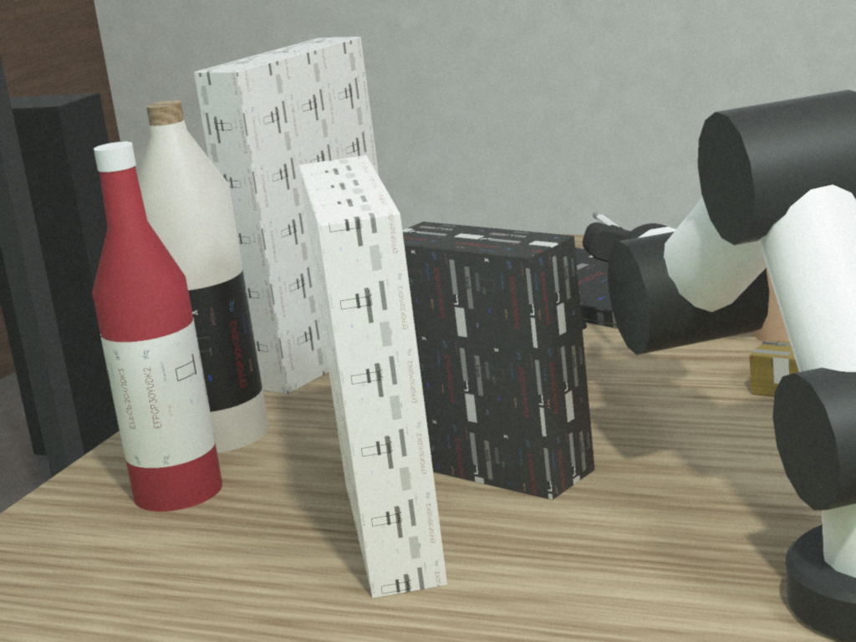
1. Compared to the spot at pixel [140, 589], how much farther from the lens is the box located at [259, 165]? (in millimeters) Reply in plain English.
That's about 287 millimeters.
2. Estimate how far the spot at pixel [140, 589] lies from the bottle located at [151, 350] in the physical scene. (in millimeters) Reply in plain English.
About 194 millimeters apart.
3. The spot at pixel [96, 433] — depth? (in millimeters) Reply in plain English.
3446 millimeters.
4. Give the depth of the bottle located at [151, 350] relative to the camera. (in millimeters) Reply in plain English.
The depth is 1153 millimeters.
